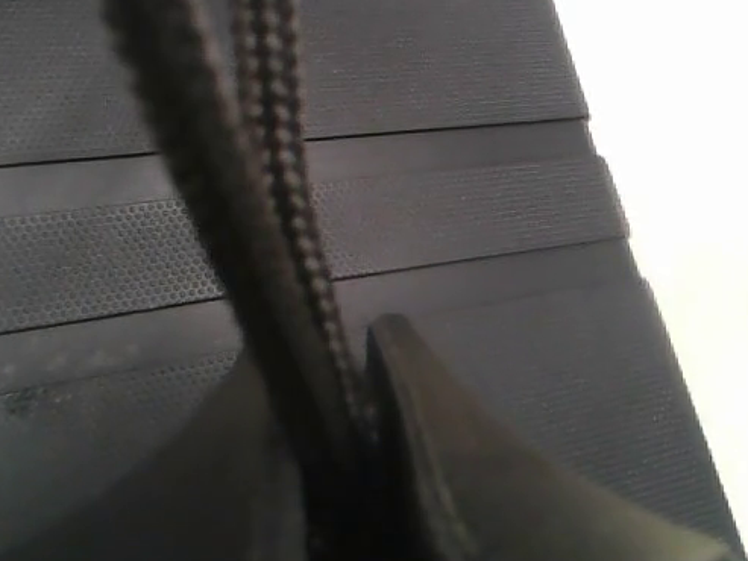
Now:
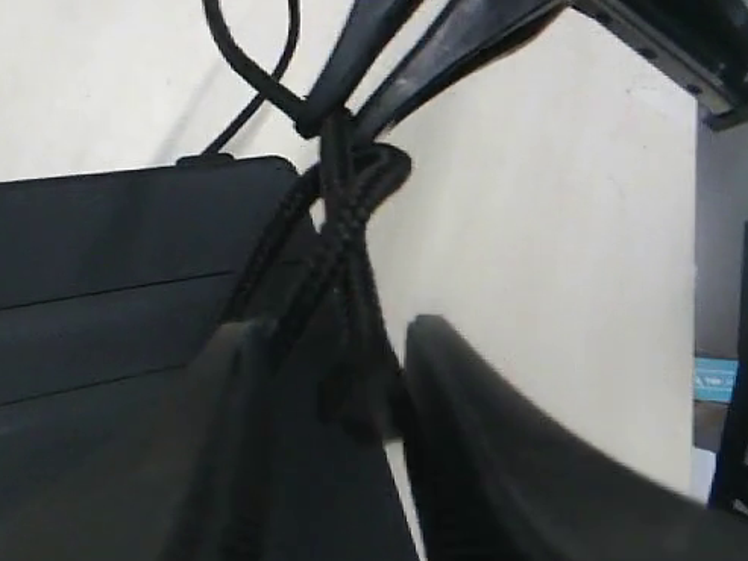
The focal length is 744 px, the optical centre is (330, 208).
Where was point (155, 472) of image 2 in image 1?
on the gripper
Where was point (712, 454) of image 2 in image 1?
out of view
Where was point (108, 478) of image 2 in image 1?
on the gripper
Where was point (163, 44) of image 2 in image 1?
out of view
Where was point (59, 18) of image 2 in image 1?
out of view
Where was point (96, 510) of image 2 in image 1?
on the gripper
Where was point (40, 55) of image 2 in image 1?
out of view
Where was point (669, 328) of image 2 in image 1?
out of view
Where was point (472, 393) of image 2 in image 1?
on the gripper
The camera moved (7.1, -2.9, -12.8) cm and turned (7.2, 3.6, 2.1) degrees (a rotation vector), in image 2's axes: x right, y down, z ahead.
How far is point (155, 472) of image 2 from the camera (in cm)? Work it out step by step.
Same point in image 1: it moves with the camera, so can't triangulate
Estimated depth ≈ 7.3 cm
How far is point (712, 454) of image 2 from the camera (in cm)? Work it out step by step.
Same point in image 1: out of view, so can't triangulate
Estimated depth ≈ 54.4 cm
